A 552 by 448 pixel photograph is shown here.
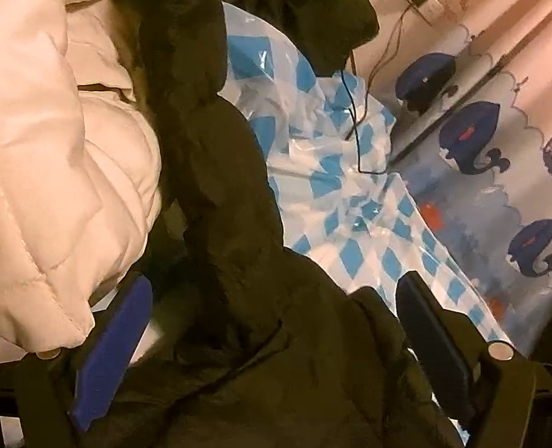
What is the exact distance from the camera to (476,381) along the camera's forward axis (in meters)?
0.07

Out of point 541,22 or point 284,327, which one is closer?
point 284,327

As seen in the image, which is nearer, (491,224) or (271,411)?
(271,411)

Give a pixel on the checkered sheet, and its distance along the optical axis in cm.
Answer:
(350,173), 67.4 cm

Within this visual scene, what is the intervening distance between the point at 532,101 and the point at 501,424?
3.724 feet

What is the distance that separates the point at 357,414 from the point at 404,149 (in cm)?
83.8

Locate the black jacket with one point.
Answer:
[250,391]

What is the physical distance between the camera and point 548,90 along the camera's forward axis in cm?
80.7

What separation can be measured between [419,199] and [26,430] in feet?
3.82

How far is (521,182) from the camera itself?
0.95 m

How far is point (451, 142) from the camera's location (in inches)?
38.35

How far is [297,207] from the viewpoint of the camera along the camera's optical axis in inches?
21.51

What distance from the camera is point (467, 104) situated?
2.962ft

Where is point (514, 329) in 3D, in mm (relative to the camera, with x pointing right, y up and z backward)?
(893, -423, -1118)

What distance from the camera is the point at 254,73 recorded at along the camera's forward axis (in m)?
0.42

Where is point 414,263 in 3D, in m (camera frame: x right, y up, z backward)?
(0.314, -0.096, -0.785)

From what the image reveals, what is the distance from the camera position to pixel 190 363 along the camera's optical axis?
0.848ft

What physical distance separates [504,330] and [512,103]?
0.82 metres
